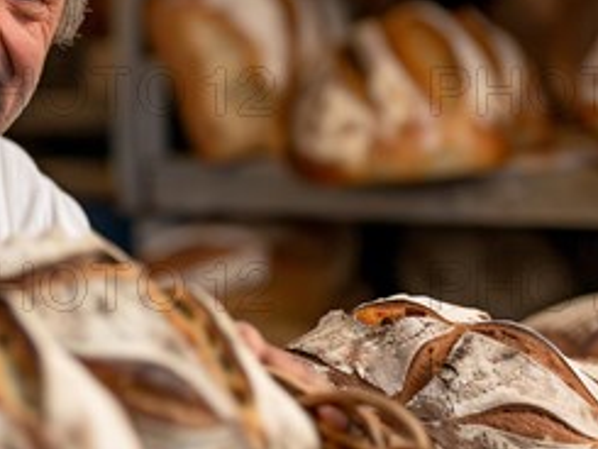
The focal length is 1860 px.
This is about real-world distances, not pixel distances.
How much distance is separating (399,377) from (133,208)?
2.21m

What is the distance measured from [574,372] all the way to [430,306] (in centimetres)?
13

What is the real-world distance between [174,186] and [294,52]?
0.35 metres

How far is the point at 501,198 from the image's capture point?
3.15 meters

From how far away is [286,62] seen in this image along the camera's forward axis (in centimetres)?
335

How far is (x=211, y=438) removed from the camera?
37.4 inches

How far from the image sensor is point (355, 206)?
3.27m

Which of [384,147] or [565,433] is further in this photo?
[384,147]

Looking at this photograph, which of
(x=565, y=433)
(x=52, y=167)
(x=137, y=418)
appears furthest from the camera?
(x=52, y=167)

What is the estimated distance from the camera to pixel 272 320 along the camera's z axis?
11.4 ft

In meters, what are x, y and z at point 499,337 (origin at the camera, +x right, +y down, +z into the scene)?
(0.15, 0.08, 1.40)

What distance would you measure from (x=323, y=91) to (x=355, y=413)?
2033mm

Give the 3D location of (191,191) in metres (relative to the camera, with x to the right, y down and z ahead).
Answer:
(-0.20, -0.06, 3.47)

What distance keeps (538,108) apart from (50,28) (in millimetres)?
1499

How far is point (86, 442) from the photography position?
87 cm

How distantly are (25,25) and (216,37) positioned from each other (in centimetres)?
152

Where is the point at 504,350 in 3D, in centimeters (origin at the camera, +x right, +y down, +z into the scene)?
(15, 9, 137)

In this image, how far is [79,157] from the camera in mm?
4251

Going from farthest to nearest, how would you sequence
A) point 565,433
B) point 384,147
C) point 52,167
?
point 52,167 > point 384,147 > point 565,433

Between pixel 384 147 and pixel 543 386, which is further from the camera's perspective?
pixel 384 147

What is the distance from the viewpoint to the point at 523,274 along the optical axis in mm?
3504

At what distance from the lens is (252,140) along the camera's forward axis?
3.38 m

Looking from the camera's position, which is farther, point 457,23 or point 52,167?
point 52,167
